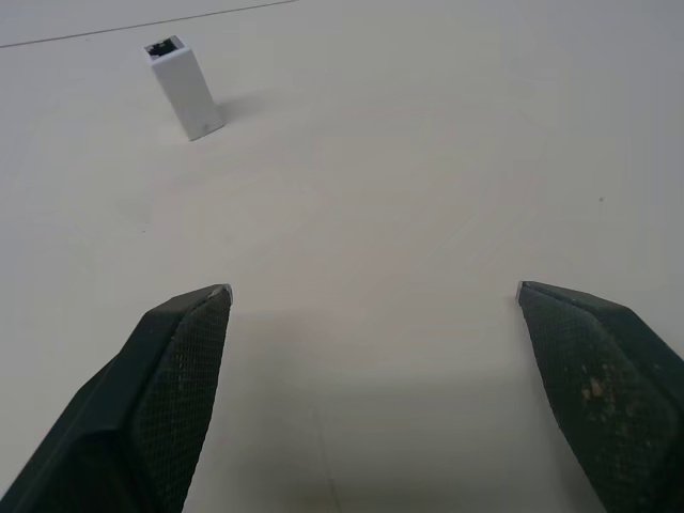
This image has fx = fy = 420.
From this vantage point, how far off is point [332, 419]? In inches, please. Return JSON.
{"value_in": 4.3}

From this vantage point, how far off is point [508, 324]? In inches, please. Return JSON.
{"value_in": 4.7}

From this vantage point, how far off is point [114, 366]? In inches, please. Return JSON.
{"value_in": 2.5}

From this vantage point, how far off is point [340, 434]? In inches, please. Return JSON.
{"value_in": 4.3}

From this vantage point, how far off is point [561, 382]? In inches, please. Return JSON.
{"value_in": 3.2}

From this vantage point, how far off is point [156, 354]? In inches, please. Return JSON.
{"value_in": 2.6}

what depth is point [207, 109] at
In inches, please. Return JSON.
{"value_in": 7.4}

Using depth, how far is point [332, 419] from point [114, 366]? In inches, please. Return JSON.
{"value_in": 2.4}

